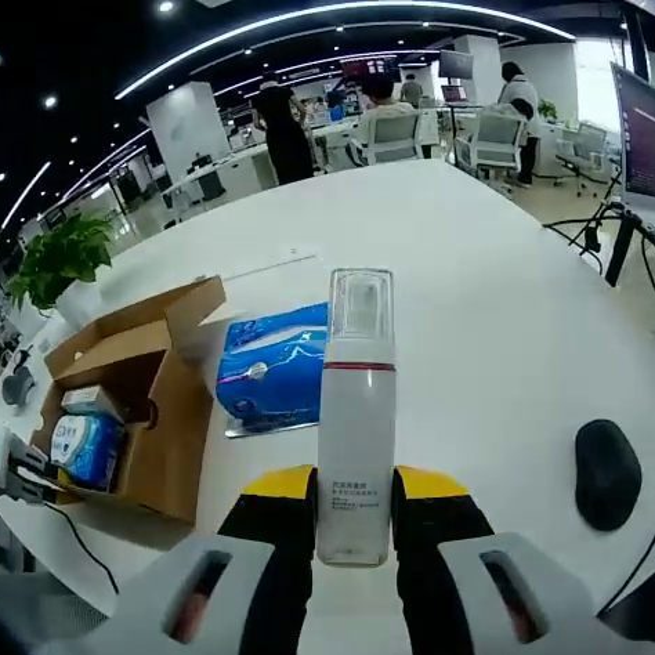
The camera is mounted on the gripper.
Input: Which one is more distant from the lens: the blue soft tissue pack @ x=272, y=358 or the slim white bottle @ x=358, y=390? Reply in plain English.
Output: Between the blue soft tissue pack @ x=272, y=358 and the slim white bottle @ x=358, y=390, the one lying at greater depth is the blue soft tissue pack.
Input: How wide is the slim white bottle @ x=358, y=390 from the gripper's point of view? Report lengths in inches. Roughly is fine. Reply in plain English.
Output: The slim white bottle @ x=358, y=390 has a width of 1 in.
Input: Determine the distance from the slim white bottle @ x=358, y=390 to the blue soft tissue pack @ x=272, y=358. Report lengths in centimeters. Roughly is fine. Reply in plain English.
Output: The vector from the slim white bottle @ x=358, y=390 to the blue soft tissue pack @ x=272, y=358 has a length of 15 cm.
